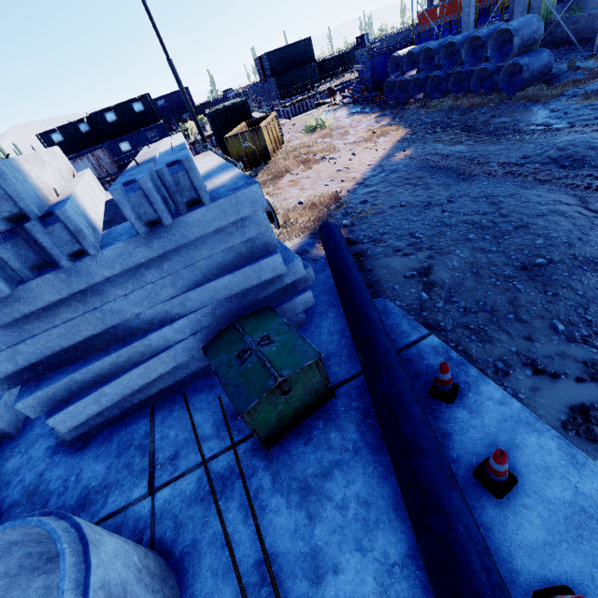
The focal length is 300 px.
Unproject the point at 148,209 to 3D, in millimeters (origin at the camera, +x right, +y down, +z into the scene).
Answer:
(-1585, -937, 3141)

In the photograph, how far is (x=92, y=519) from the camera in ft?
11.4

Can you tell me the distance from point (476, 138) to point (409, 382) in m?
9.68

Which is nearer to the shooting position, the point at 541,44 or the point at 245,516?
the point at 245,516

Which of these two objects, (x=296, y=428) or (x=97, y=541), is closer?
(x=97, y=541)

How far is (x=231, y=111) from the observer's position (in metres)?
16.8

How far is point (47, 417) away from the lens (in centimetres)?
371

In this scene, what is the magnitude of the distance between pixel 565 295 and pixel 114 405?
6272mm

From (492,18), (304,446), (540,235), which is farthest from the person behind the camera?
(492,18)

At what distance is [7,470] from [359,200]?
8.78m

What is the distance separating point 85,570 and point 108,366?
2.32 meters

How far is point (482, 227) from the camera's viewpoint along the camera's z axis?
554cm

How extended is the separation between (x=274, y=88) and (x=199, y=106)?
1816cm

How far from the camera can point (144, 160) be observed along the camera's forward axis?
411 cm

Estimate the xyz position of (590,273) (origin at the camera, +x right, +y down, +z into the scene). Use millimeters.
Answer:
(3958, -349, 4066)

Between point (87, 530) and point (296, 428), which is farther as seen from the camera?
point (296, 428)

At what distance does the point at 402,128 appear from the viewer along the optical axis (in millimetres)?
12570

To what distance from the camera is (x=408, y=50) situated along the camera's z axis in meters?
14.9

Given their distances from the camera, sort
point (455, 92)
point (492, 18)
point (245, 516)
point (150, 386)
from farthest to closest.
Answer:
point (492, 18) → point (455, 92) → point (150, 386) → point (245, 516)

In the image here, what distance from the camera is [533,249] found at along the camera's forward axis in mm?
4629

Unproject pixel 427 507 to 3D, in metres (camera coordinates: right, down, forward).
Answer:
(0.99, 1.61, 2.31)

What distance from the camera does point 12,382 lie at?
3795 millimetres

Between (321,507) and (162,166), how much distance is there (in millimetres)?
3796
